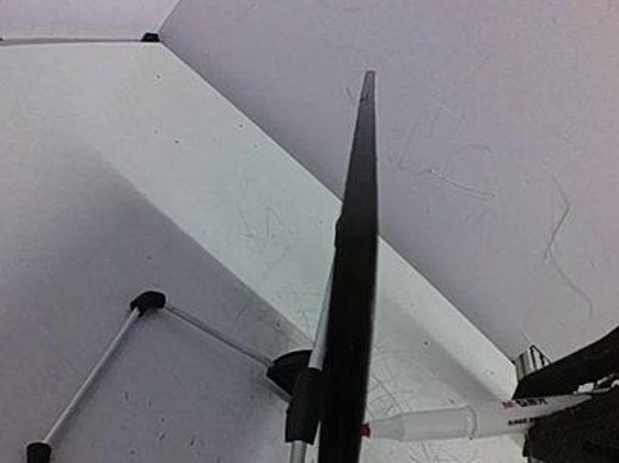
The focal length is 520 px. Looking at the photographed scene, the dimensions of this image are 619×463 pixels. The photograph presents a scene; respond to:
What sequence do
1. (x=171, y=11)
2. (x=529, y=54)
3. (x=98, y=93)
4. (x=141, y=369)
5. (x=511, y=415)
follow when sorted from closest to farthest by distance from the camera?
(x=511, y=415), (x=141, y=369), (x=98, y=93), (x=529, y=54), (x=171, y=11)

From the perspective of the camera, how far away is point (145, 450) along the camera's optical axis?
0.823 feet

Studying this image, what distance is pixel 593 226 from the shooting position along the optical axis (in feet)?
2.085

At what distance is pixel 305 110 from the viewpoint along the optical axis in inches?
28.10

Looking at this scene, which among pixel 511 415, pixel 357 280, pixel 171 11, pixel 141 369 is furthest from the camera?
pixel 171 11

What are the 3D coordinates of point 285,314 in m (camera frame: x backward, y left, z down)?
(-0.429, 0.020, 0.069)

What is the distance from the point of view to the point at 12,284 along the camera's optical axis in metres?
0.271

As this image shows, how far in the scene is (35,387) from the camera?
0.234 m

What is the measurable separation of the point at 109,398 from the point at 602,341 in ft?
0.794

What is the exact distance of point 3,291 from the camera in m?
0.263

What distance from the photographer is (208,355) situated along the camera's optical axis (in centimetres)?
33.6

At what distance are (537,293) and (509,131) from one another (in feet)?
0.756

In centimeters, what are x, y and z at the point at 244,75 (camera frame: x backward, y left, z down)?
(-73.1, 9.5, -22.8)

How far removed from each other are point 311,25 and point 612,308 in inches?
23.06

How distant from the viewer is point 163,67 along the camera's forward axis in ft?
2.157

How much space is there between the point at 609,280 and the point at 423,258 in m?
0.274

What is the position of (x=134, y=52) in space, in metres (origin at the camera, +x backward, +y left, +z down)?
(-0.636, 0.231, -0.239)

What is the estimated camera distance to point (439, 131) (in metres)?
0.669

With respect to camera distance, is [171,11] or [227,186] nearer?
[227,186]

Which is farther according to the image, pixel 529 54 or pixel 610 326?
pixel 610 326

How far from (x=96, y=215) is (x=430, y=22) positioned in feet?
1.626

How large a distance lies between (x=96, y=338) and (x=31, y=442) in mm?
83

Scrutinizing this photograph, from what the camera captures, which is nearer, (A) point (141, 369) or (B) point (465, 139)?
(A) point (141, 369)
